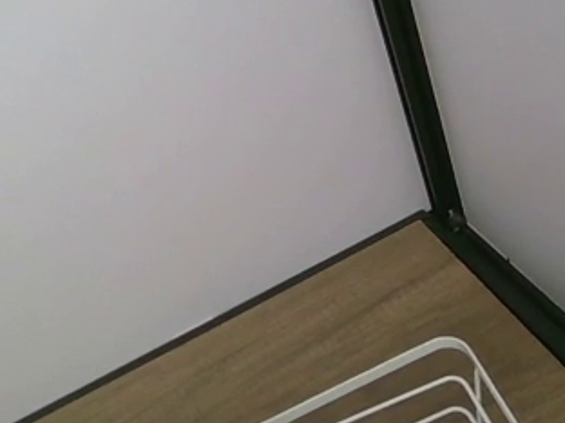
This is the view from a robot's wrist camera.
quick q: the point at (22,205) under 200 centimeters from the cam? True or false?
true
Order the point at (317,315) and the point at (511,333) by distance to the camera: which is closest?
the point at (511,333)
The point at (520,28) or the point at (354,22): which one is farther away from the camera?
the point at (354,22)
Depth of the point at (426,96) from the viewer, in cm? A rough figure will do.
76 centimeters
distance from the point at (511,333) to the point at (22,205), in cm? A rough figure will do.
48 centimeters
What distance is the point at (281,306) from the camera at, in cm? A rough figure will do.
78 centimeters
